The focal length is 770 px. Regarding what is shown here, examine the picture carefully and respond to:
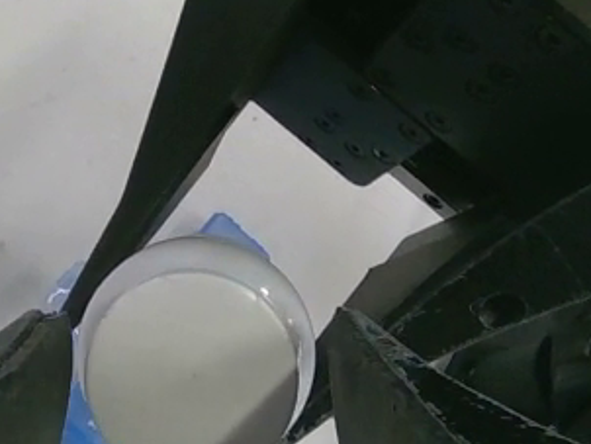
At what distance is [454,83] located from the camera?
0.498ft

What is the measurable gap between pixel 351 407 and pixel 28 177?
0.295 metres

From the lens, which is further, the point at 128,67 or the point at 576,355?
the point at 128,67

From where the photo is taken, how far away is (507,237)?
0.474 ft

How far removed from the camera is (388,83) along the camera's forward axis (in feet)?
0.540

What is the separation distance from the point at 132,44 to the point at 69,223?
0.125 metres

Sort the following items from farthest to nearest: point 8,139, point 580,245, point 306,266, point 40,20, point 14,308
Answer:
point 306,266 → point 40,20 → point 8,139 → point 14,308 → point 580,245

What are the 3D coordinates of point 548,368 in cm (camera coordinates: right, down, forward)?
(12.7, 7.5, 40.6)

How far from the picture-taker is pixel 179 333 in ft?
0.446

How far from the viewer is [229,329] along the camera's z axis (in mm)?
137

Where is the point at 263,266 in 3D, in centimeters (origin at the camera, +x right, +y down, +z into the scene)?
(-0.7, 0.9, 15.8)

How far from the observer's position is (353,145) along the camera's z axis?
0.198 metres

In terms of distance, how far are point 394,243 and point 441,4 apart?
0.369m

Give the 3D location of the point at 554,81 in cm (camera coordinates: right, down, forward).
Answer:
(4.3, -2.4, 13.6)

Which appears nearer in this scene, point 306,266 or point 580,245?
point 580,245

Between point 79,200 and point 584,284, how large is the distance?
29.6 centimetres

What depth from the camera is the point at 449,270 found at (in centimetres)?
15.6

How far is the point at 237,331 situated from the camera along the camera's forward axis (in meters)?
0.138

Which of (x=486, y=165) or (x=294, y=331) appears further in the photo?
(x=486, y=165)

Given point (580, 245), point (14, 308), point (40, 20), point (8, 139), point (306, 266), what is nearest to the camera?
point (580, 245)

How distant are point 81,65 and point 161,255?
0.302 metres

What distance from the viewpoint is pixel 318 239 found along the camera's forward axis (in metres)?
0.467
